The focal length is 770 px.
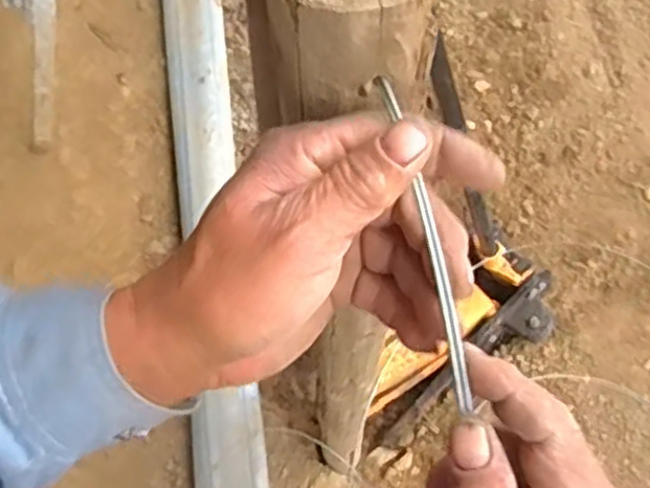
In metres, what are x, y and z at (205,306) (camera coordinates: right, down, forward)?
(-0.043, 0.022, 0.277)

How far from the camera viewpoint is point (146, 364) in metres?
0.288

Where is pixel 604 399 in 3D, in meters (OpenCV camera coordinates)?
(0.617, 0.343, 1.690)

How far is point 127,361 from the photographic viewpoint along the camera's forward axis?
289 mm

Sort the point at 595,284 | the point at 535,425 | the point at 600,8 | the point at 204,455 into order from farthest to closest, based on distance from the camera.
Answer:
the point at 600,8
the point at 595,284
the point at 204,455
the point at 535,425

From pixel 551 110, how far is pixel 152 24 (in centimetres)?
105.6

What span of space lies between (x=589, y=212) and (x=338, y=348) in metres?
1.342

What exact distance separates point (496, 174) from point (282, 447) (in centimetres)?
133.0

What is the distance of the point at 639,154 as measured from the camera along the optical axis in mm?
1938

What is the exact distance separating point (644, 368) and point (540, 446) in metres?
1.572

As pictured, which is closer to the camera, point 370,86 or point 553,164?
point 370,86

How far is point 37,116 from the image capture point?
1.750 m

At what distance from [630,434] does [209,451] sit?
2.999ft

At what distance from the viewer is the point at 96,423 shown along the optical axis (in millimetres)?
314

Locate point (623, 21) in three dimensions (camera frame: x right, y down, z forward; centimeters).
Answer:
(81.6, -60.8, 209.2)

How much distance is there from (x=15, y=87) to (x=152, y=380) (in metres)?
1.786

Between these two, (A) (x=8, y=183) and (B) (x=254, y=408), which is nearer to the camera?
(B) (x=254, y=408)

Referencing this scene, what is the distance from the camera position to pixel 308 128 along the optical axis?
29.3 cm

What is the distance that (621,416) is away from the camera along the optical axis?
1.687 m

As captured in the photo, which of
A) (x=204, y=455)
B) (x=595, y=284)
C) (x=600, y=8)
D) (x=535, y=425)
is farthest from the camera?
(x=600, y=8)

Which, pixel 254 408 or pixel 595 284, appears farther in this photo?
pixel 595 284

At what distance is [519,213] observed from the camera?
1.866 m

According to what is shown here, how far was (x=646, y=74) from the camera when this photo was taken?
202.1cm
